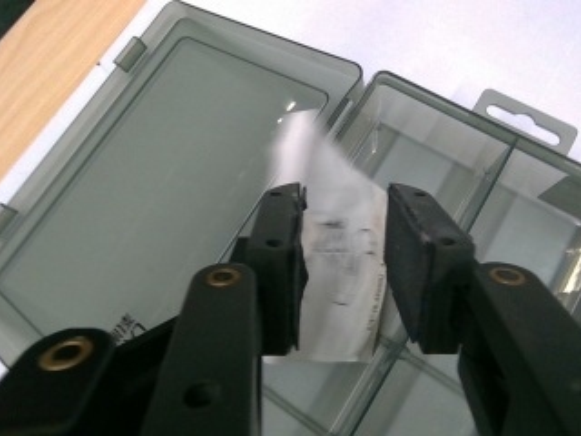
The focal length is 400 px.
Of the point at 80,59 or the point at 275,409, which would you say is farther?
the point at 80,59

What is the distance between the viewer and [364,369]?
175 mm

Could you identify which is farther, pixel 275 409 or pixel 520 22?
pixel 520 22

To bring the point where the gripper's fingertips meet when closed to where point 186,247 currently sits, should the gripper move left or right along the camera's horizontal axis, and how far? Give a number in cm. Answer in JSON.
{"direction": "left", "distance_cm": 6.9}

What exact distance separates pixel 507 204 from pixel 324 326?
0.108m

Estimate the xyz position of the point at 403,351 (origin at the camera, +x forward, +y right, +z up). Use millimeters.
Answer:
(173, 51, -60)

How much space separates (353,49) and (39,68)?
0.211m

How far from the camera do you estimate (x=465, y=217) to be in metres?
0.184

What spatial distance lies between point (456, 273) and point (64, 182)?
21.5 cm

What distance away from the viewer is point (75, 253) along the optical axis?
0.209m

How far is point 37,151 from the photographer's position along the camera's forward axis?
0.767 feet

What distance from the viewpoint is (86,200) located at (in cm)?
21.6

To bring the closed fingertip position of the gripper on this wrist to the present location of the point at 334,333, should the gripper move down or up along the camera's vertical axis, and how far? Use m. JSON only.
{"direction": "down", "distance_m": 0.037}

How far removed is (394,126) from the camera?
0.653ft

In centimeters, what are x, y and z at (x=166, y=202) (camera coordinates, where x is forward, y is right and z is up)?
(20.8, -6.3, 0.8)

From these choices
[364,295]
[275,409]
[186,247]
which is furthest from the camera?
[186,247]

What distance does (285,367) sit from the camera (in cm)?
18.1

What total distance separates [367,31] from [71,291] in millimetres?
208

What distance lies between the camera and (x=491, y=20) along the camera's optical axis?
208 millimetres

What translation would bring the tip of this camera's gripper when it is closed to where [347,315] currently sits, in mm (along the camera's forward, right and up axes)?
(38, 4, -30)

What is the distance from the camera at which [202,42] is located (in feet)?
0.738

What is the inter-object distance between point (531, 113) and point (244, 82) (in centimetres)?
14.1

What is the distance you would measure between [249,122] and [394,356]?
13.6 centimetres

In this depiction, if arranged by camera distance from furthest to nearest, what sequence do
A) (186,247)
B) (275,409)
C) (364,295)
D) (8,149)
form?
(8,149) > (186,247) > (275,409) > (364,295)

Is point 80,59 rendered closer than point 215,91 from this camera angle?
No

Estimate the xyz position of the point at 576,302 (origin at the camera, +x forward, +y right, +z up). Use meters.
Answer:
(0.166, 0.128, -0.038)

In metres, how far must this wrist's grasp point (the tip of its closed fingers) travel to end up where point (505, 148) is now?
0.089
